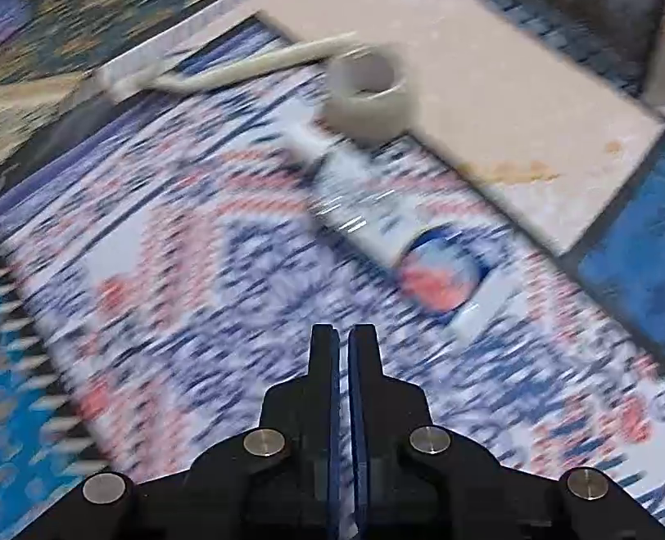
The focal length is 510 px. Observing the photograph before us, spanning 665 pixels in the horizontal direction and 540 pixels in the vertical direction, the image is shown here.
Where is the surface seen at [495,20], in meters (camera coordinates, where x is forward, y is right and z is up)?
(0.223, 0.083, 0.125)

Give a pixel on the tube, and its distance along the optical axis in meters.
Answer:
(405, 241), 0.181 meters

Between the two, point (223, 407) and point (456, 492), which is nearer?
point (456, 492)

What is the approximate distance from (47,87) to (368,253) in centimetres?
20.7

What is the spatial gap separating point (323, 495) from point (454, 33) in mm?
219

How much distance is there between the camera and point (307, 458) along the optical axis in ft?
0.265

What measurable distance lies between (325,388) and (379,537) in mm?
34

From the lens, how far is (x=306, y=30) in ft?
0.755

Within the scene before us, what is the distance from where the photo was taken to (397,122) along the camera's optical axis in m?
0.188

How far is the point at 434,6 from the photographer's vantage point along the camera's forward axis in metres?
0.230

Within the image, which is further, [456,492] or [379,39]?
[379,39]

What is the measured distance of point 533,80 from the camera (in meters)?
0.206

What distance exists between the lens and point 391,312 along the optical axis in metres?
0.172

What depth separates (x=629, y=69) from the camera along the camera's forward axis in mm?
251

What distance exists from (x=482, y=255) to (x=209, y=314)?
0.329 ft

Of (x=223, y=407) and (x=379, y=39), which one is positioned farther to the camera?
(x=379, y=39)

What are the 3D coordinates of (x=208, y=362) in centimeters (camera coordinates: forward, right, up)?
(17.1, -4.3, -3.3)

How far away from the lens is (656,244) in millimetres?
170
